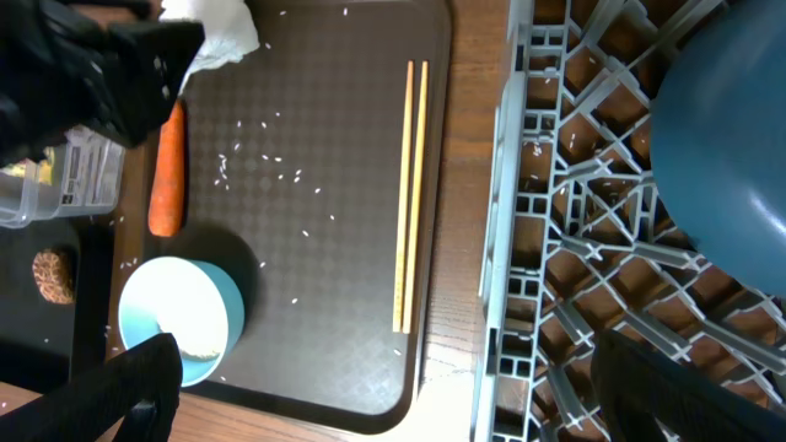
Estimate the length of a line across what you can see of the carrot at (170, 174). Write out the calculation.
Actual size ≈ 13.6 cm
Endpoints: (162, 236), (181, 103)
Apparent size = √((181 - 162)² + (236 - 103)²) = 134 px
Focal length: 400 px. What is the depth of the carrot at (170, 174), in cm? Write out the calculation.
Distance from the camera = focal length × actual size / apparent size = 400 × 13.6 / 134 = 40.6 cm
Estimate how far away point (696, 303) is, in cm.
30.6
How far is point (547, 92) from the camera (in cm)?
32.4
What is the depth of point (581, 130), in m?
0.32
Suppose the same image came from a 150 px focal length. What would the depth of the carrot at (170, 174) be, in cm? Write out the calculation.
Distance from the camera = focal length × actual size / apparent size = 150 × 13.6 / 134 = 15.2 cm
